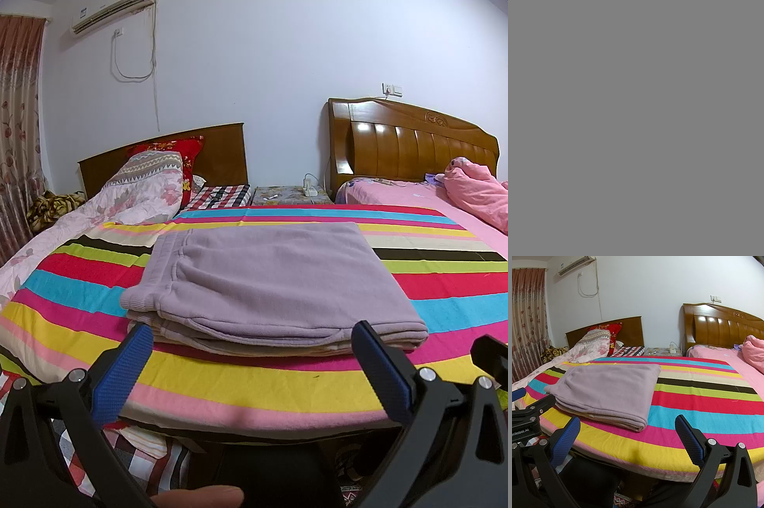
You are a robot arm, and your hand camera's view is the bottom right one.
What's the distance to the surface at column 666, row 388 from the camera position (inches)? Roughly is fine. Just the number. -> 14
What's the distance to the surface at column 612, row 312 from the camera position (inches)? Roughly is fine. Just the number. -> 64
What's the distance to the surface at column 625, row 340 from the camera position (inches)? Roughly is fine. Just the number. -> 69
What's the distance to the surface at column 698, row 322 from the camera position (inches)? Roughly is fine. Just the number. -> 50
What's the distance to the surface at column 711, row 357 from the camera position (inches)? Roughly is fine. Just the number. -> 36
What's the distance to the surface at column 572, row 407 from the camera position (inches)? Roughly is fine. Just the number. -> 9
